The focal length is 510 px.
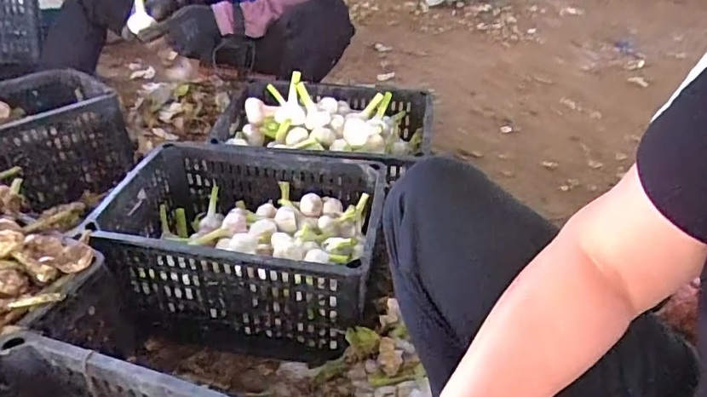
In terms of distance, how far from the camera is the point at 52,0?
2.156m

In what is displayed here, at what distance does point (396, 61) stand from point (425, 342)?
189.3 cm

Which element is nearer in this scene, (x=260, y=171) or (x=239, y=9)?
(x=260, y=171)

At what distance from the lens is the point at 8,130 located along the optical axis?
3.542ft

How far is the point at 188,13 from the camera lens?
121.1cm

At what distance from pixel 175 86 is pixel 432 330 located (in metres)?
1.150

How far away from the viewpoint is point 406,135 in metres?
1.324

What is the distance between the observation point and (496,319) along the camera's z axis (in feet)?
1.265

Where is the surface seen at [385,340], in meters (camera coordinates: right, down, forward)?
(0.048, 0.211, 0.759)

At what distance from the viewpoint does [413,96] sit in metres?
1.261

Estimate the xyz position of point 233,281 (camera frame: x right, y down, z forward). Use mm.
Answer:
(-183, 127, 781)

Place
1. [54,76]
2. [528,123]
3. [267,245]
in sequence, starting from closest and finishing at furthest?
1. [267,245]
2. [54,76]
3. [528,123]

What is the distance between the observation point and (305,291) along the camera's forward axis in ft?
2.540

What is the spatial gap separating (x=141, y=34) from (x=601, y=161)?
1.273m

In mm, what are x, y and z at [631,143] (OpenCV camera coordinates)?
(862, -170, 1579)

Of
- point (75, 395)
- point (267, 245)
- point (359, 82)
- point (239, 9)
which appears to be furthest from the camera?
point (359, 82)

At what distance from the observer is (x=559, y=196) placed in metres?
1.347

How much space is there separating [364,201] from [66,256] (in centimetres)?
50.3

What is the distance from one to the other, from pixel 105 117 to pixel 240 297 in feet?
2.231

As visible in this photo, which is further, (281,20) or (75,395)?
(281,20)

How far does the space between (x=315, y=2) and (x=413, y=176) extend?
94.5 centimetres

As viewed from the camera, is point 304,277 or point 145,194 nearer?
point 304,277

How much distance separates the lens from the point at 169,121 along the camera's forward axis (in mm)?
1353
